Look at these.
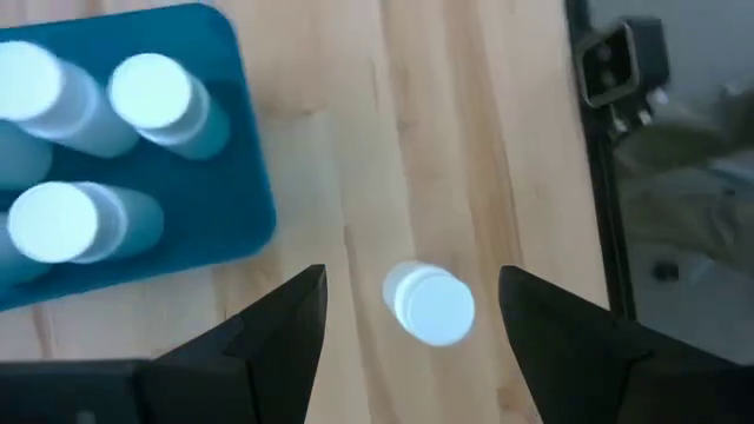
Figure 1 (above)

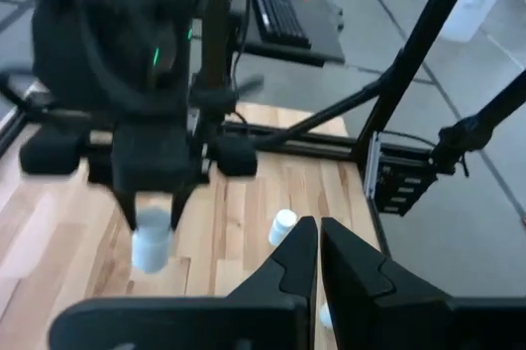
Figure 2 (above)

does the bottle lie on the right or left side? left
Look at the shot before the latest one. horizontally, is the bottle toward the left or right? left
